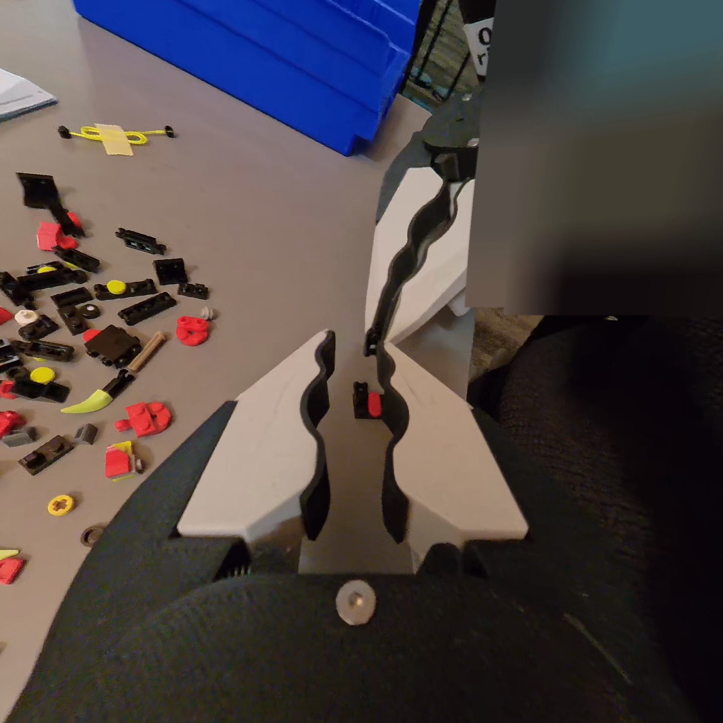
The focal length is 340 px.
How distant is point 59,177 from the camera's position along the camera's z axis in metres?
0.218

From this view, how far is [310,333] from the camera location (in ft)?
0.741

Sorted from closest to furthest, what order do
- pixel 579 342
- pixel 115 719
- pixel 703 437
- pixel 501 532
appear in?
pixel 115 719
pixel 501 532
pixel 703 437
pixel 579 342

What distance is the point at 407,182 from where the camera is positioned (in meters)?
0.185

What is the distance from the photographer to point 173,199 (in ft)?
0.799

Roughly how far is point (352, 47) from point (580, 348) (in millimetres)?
295

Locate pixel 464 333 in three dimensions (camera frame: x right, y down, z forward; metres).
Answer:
(0.086, -0.022, 0.281)

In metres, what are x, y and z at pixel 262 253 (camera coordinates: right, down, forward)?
(-0.072, -0.078, 0.247)

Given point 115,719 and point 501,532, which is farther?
point 501,532

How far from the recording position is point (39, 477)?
0.139 metres

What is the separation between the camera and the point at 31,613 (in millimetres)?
118

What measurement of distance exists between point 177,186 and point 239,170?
0.057 m

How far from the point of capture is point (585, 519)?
0.215 feet

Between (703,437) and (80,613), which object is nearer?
(80,613)

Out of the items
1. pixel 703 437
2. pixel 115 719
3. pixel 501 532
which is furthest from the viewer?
pixel 703 437

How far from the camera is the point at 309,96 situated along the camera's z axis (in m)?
0.317

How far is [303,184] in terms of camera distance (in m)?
0.307

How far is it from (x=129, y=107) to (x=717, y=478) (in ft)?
1.429

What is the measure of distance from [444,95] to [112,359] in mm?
3281

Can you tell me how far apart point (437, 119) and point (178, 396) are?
20.8 cm

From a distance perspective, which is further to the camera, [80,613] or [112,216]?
[112,216]

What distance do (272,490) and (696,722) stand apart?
167 mm

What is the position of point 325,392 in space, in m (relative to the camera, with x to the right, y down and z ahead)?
(-0.011, 0.010, 0.106)
